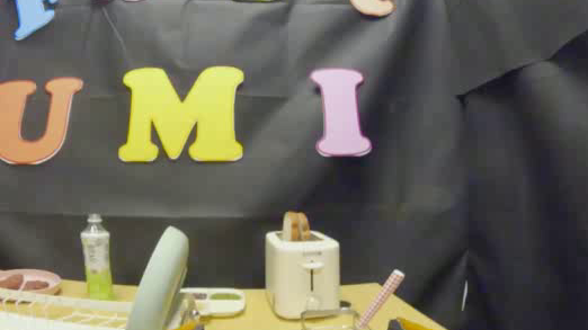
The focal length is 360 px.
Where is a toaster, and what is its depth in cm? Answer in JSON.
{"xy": [291, 281], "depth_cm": 62.4}
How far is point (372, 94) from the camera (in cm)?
106.3
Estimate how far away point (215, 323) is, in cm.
57.8
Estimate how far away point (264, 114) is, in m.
1.014
